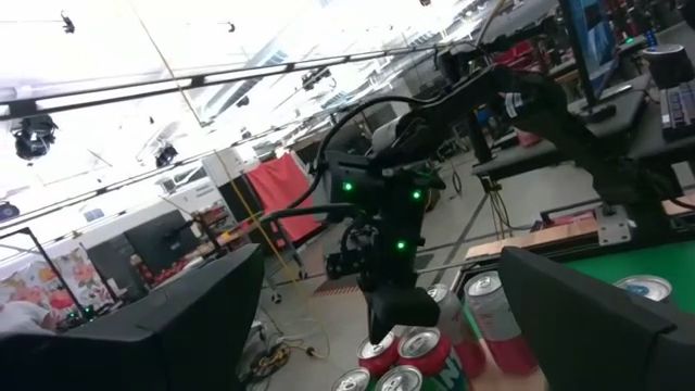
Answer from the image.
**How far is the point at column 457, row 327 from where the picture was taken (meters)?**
~0.472 m

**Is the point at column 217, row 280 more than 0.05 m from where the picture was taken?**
yep

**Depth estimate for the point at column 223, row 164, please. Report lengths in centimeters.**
~479.5 cm

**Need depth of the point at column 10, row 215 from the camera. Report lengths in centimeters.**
~370.6 cm

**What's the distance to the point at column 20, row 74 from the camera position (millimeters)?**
~2824 mm

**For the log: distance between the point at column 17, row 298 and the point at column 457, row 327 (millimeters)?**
~4425 mm

